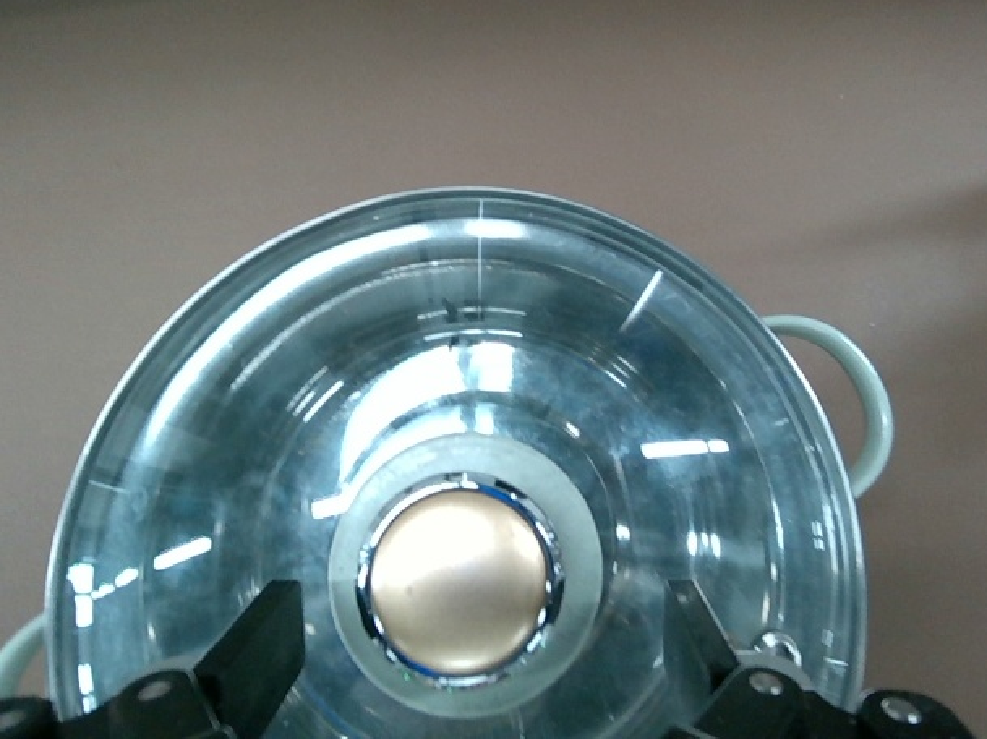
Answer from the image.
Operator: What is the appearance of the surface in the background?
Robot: It is a plain, brownish surface.
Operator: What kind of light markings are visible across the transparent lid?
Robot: Bright white streaks and patches of reflected light are visible across it.
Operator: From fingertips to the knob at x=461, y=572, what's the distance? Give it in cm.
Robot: ~1.8 centimeters
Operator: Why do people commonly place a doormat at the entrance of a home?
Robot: A doormat allows people to wipe dirt and moisture from their shoes before entering.
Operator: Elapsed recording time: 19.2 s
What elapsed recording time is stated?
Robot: 19.2 seconds
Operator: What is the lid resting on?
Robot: The lid is resting on a pot with pale green side handles.
